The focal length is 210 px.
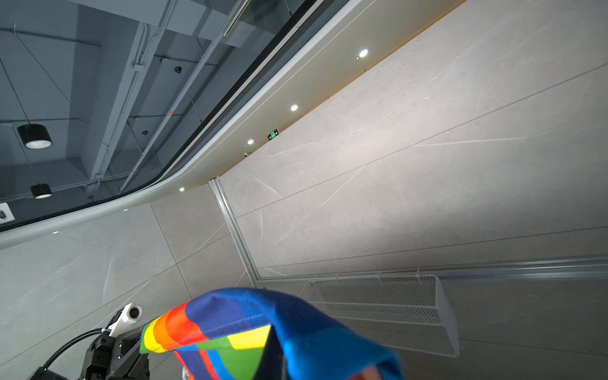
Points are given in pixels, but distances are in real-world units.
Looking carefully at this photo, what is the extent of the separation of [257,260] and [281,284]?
6.09 inches

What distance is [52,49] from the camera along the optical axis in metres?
1.761

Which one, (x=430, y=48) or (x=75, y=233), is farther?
(x=75, y=233)

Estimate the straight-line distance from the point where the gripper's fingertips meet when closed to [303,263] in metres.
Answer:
0.766

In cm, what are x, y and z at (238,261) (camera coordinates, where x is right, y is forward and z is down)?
(-25.1, 100.2, 31.7)

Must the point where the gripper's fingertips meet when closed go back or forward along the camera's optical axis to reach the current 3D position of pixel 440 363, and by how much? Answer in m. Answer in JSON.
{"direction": "back", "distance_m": 0.031}

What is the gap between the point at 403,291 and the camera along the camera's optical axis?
1.880 ft

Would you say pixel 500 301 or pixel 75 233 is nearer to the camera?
pixel 500 301

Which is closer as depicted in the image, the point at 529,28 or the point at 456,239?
the point at 529,28

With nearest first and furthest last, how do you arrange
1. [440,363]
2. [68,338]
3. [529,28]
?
[440,363] → [529,28] → [68,338]

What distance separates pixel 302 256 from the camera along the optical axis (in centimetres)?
81.8

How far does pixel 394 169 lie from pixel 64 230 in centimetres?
94.6

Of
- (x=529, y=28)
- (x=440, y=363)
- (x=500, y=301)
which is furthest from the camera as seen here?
(x=500, y=301)

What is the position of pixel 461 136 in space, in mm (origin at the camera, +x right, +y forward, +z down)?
(361, 453, -106)

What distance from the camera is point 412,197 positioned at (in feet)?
1.772

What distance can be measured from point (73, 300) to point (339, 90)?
3.030 ft

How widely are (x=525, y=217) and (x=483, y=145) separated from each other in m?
0.160

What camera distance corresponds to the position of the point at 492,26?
0.387m

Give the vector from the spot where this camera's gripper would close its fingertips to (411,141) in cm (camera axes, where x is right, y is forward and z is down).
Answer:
(28.6, 41.3, -15.8)

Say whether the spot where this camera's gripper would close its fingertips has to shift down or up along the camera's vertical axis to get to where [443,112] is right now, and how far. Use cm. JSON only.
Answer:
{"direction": "up", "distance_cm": 20.6}

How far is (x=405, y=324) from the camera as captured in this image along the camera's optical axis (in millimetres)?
81

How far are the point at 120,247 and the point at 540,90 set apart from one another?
1113 mm

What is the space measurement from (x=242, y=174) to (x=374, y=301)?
2.079 feet

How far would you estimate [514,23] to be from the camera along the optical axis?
0.372 m

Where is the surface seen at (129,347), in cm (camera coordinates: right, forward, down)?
(-27.5, 36.1, 25.2)

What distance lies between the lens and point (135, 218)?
0.755 meters

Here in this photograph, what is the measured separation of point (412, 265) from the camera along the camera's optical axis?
0.591m
